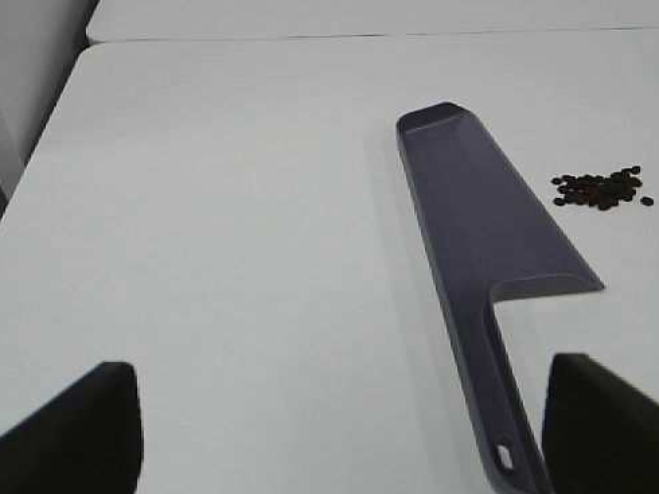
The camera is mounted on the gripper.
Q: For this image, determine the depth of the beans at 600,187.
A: Close to 50.1cm.
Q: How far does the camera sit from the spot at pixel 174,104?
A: I'd estimate 58.5cm.
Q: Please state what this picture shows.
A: The picture shows a dark, dustpan-like tool lying on a white surface beside a small pile of dark brown, bean-like pieces.
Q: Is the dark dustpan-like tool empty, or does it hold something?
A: The dark tool is empty.
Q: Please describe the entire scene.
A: A dark grey tool resembling a dustpan, with a hole near the end of its handle, rests on a plain white surface. A small cluster of dark brown, bean-like pieces lies to its right. Two black shapes, probably the fingers of a gripper, intrude at the lower left and lower right of the view.
